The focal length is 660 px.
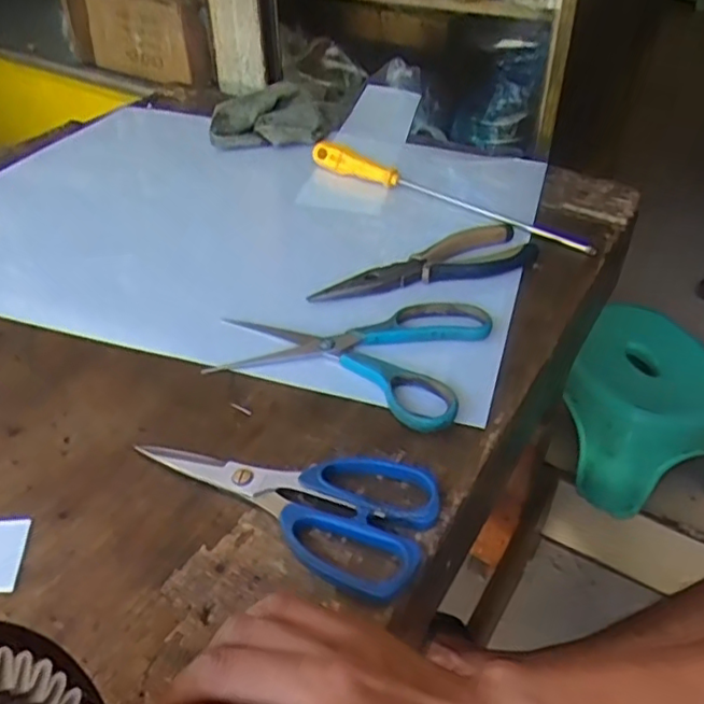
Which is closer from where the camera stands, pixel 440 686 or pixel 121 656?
pixel 440 686

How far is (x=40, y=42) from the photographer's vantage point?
1552 mm

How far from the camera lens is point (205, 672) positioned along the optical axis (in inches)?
9.69

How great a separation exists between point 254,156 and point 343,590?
0.540m

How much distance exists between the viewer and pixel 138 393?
0.444m

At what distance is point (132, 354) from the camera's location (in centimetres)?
47.4

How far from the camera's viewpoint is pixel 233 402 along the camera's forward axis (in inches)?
17.17

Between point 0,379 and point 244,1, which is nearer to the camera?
point 0,379

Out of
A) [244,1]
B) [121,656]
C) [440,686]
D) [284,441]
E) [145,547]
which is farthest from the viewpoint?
[244,1]

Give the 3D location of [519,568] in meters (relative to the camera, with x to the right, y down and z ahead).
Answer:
(0.235, 0.304, 0.925)

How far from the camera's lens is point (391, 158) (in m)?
0.806

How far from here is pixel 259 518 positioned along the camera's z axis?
0.366m

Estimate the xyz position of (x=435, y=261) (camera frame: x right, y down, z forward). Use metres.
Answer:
(0.068, -0.074, 0.539)

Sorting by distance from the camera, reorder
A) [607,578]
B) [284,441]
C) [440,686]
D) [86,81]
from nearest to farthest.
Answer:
[440,686]
[284,441]
[607,578]
[86,81]

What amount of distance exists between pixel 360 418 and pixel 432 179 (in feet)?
1.565

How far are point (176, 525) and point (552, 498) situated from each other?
788mm

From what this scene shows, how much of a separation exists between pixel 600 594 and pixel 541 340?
28.37 inches

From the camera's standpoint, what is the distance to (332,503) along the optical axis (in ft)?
1.198

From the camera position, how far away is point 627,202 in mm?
638

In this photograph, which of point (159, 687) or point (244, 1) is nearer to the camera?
point (159, 687)

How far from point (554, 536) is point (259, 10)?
0.935m

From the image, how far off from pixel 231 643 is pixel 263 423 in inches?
6.95

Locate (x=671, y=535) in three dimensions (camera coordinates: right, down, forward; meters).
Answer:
(0.464, 0.267, 0.960)
